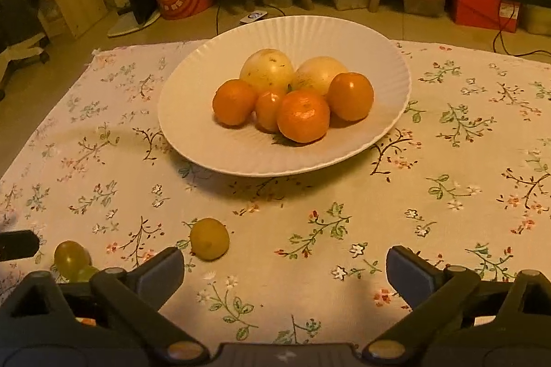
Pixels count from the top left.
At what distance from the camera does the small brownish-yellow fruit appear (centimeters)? 21.4 centimetres
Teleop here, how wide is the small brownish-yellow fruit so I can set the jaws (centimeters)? 2.7 centimetres
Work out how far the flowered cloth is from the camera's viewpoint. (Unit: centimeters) 23.5 centimetres
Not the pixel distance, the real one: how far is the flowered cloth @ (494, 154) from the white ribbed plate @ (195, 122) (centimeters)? 24.4 centimetres
